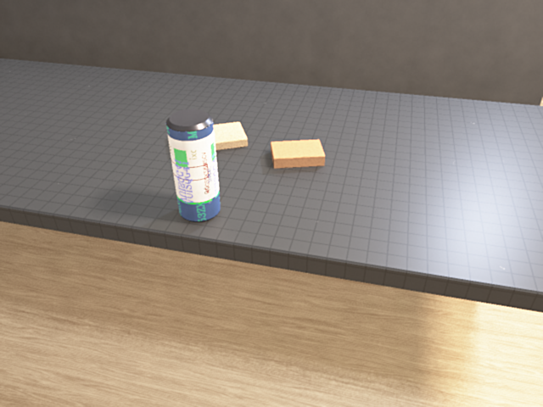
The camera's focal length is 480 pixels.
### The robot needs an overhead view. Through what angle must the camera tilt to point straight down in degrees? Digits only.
54

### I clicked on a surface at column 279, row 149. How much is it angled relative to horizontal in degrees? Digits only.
0

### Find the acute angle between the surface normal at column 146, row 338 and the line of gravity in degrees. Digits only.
0

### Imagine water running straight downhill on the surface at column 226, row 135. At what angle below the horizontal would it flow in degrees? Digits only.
0

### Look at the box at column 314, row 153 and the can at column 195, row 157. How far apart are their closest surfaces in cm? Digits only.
11.7

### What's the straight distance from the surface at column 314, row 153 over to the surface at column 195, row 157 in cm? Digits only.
22.2

